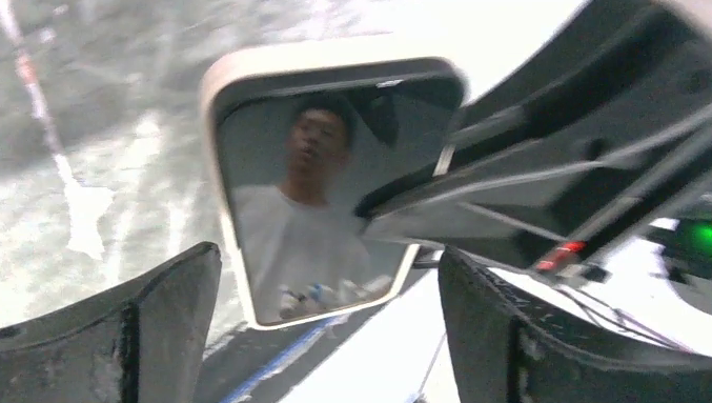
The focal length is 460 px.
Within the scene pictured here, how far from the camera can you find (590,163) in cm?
14.4

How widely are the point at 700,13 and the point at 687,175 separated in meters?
0.05

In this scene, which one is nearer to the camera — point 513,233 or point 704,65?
point 704,65

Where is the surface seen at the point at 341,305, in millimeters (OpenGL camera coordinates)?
(-7, -46, -201)

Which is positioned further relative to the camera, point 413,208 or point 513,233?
point 513,233

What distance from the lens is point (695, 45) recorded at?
5.41 inches

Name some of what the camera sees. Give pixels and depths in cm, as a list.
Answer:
- beige-rimmed phone screen (322,185): 13.7 cm

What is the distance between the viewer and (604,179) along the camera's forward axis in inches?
6.18

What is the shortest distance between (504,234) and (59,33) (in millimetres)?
172

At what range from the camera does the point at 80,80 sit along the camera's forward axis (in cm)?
15.4

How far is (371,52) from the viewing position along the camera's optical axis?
0.366 ft

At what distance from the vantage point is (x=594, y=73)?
156 millimetres

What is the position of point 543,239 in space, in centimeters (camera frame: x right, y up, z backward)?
(7.2, -1.5, -17.7)

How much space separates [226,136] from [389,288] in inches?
4.54

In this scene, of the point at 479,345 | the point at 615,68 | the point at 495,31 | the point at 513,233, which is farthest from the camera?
the point at 495,31

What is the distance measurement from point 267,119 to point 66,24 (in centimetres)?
8.6

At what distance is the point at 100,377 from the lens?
3.04 inches

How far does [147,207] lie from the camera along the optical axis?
197 millimetres
